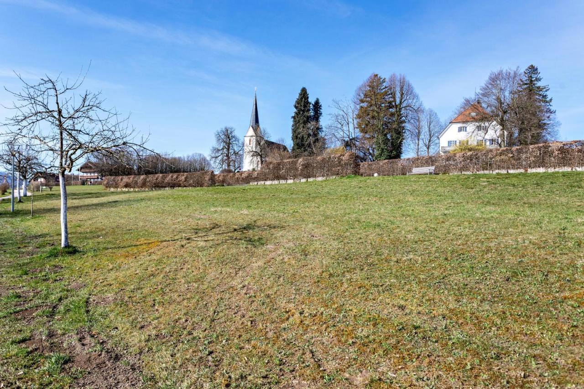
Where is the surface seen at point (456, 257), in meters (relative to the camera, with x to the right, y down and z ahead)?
(2.99, 1.14, 5.39)

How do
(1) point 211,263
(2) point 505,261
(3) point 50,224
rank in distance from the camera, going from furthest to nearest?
(3) point 50,224
(1) point 211,263
(2) point 505,261

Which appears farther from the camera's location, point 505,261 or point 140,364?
point 505,261

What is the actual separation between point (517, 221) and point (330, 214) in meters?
5.01

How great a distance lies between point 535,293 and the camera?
3.98m

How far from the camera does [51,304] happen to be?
207 inches

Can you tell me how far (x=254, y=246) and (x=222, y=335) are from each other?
3585 mm

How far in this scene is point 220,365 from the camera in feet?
11.2

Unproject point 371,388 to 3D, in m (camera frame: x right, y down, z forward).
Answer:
(0.76, 1.87, 2.86)

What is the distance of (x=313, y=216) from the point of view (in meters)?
9.84

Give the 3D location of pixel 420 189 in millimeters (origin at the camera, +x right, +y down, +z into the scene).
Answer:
(5539, -236, 12836)

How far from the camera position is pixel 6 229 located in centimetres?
1241

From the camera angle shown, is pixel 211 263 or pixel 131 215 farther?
pixel 131 215

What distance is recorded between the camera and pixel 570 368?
2707 millimetres

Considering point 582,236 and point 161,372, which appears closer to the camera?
point 161,372

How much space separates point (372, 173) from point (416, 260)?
50.3 ft

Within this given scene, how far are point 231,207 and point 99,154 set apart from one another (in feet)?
19.8

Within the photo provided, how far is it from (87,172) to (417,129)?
268ft

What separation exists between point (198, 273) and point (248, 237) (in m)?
2.28

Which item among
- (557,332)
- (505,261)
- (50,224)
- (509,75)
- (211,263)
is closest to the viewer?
(557,332)

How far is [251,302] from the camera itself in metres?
4.83

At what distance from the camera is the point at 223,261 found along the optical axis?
671 cm

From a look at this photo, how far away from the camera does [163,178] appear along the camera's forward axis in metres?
32.0
